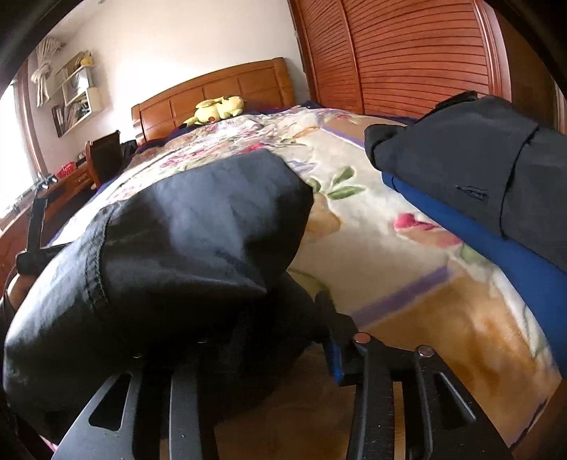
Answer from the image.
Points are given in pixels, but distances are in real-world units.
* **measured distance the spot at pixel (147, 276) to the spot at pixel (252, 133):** 1028 millimetres
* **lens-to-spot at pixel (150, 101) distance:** 1400 millimetres
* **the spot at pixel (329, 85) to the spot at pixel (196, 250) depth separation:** 998 millimetres
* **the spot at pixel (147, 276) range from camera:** 66 millimetres
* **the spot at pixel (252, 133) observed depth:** 947 millimetres
